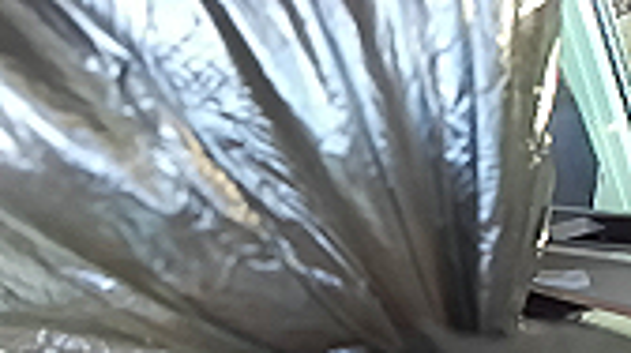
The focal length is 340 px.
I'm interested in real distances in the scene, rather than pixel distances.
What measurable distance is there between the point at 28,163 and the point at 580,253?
29.8cm

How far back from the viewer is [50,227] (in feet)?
0.330

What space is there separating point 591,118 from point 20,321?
2.687 ft

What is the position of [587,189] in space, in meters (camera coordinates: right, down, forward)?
(0.461, 0.022, 0.576)

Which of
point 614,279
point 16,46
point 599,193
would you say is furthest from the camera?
point 599,193

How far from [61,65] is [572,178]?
0.689 metres

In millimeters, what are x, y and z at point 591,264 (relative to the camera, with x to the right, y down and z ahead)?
(179, 57, 220)

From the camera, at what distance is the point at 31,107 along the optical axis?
0.091 metres

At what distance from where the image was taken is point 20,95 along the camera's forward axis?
0.089 metres

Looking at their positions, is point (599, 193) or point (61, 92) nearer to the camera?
point (61, 92)

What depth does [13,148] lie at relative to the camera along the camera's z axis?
0.304 ft

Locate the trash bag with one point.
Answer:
(279, 189)

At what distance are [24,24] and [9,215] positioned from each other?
0.174 ft

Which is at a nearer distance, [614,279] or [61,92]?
[61,92]

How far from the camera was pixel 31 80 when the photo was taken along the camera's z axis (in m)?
0.089

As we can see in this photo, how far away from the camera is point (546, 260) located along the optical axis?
0.749 ft

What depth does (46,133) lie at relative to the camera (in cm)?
9.3

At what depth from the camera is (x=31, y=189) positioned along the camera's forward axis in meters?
0.096
